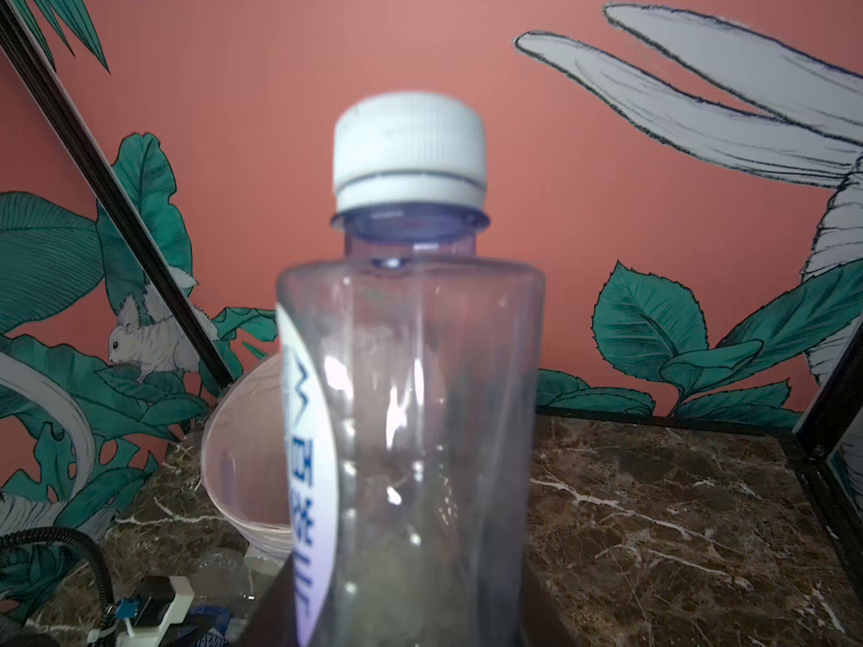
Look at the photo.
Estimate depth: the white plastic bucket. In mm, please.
438 mm
